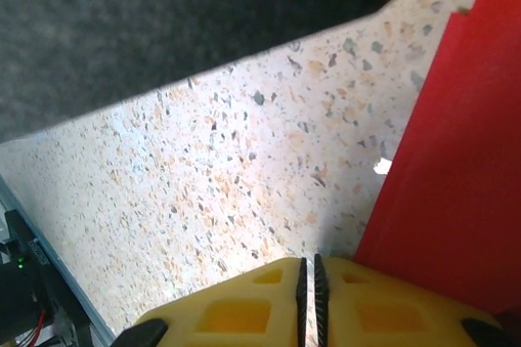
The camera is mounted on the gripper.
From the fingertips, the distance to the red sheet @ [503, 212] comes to 0.049 m.
